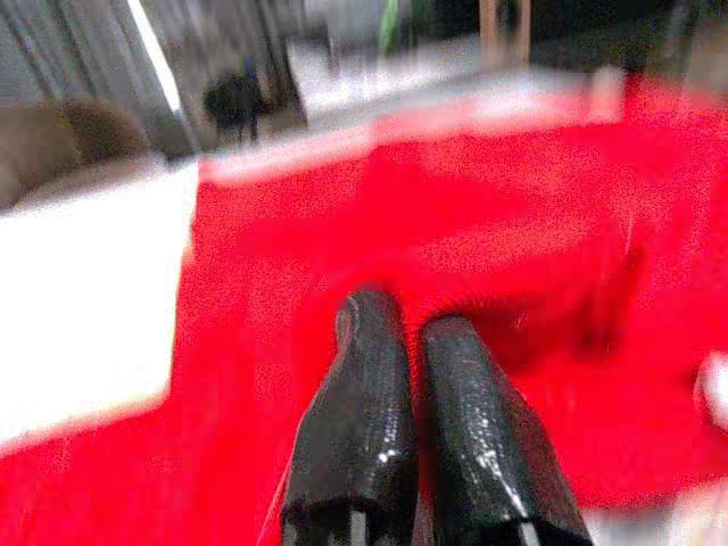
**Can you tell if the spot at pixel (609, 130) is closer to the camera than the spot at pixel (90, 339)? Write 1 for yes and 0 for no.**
0

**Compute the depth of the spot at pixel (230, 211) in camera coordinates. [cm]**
42.3 centimeters.

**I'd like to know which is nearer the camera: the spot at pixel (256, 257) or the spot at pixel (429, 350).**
The spot at pixel (429, 350).

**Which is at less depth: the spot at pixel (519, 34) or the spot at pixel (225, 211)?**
The spot at pixel (225, 211).

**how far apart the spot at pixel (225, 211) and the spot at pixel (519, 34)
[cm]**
69.7 centimeters.

